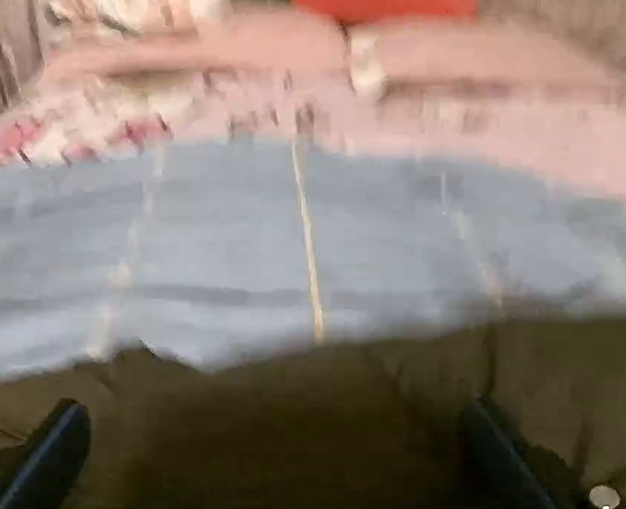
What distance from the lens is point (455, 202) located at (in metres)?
0.464

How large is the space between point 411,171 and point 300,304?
0.247 metres

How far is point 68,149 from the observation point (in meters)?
0.564

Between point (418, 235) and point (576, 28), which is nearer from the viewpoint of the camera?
point (418, 235)

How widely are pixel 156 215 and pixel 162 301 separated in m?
0.121

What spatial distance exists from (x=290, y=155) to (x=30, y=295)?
12.66 inches

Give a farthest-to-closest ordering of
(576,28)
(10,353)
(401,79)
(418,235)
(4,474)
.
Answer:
(576,28) > (401,79) > (418,235) > (10,353) > (4,474)

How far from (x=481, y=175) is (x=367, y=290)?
0.807ft

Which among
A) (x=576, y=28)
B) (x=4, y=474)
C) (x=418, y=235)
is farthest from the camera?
(x=576, y=28)

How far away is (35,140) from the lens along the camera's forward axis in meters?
0.603

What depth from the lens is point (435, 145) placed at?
0.606 m

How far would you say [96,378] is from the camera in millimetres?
235

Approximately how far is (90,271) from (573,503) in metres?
0.379

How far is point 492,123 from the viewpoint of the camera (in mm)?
689

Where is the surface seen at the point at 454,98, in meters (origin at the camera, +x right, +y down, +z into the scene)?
(0.262, -0.286, 0.774)

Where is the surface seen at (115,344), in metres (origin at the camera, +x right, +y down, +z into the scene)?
(-0.140, 0.063, 0.298)

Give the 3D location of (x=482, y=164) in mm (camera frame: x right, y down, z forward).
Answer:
(211, -111, 531)

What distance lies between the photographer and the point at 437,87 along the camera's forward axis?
2.572ft

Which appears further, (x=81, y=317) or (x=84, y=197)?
(x=84, y=197)

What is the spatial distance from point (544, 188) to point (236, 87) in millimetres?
541

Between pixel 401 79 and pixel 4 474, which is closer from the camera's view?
pixel 4 474

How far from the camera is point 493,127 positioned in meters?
0.672

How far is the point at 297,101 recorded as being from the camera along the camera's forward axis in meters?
0.719
